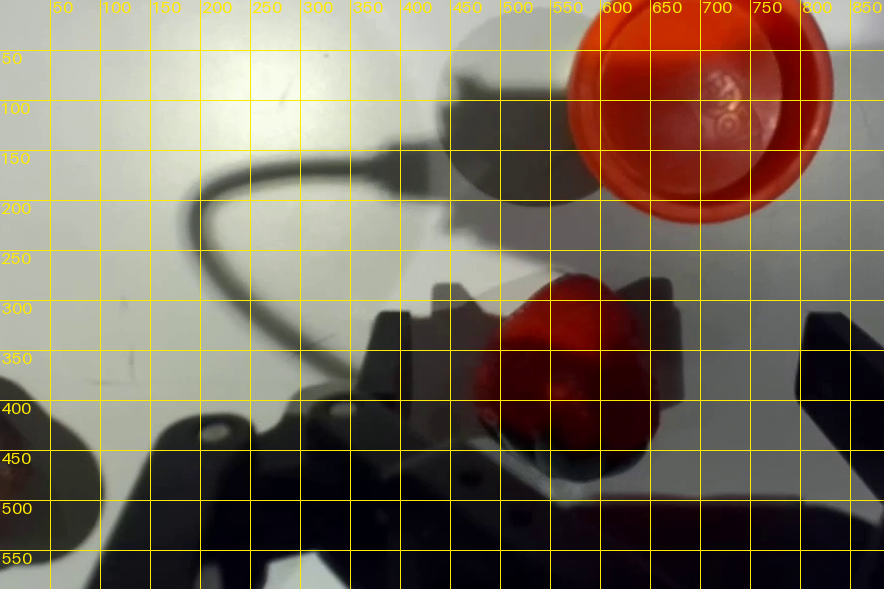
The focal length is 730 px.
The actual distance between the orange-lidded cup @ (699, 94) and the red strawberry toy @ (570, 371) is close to 2.6 in.
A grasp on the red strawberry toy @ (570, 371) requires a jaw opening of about 1.8 in.
